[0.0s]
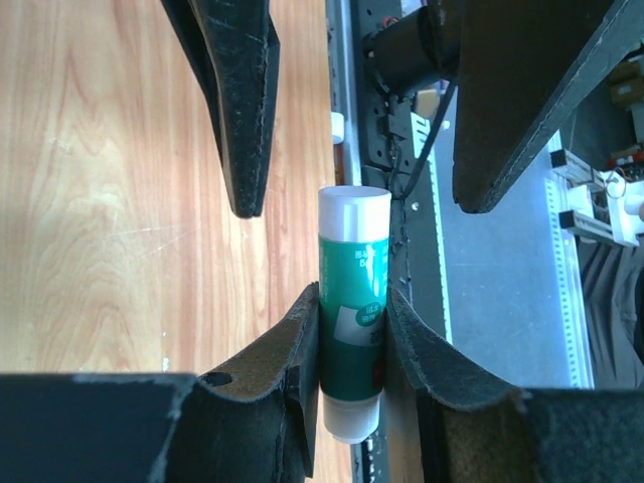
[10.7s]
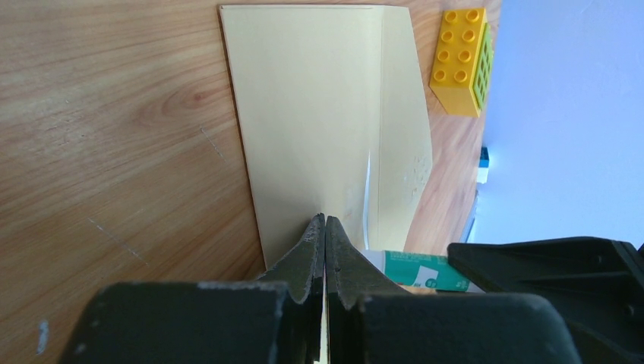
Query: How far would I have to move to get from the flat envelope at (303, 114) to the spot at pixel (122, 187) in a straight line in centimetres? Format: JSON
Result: {"estimate_cm": 7.1}
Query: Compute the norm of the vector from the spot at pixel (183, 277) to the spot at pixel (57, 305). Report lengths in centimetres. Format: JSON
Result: {"estimate_cm": 3.1}
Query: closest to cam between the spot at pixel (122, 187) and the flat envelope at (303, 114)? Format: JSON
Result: {"estimate": "spot at pixel (122, 187)"}
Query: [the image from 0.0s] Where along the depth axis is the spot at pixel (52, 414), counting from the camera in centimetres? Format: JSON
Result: {"estimate_cm": 3.3}
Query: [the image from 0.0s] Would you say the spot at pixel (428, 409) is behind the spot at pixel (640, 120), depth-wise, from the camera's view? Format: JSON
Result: {"estimate": false}
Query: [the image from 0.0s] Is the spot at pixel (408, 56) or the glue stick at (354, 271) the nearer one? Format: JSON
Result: {"estimate": "glue stick at (354, 271)"}
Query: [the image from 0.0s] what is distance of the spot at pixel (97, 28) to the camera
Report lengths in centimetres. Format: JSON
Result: {"estimate_cm": 24.5}
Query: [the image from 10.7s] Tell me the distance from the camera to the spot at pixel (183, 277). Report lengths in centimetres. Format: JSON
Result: {"estimate_cm": 9.6}
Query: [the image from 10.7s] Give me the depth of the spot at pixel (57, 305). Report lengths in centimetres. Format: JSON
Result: {"estimate_cm": 6.9}
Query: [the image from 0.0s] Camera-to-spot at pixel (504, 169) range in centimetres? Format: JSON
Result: {"estimate_cm": 11.1}
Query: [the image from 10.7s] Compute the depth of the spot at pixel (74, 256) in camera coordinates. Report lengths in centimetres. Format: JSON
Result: {"estimate_cm": 7.0}
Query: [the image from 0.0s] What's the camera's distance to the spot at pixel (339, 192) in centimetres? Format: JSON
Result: {"estimate_cm": 11.3}
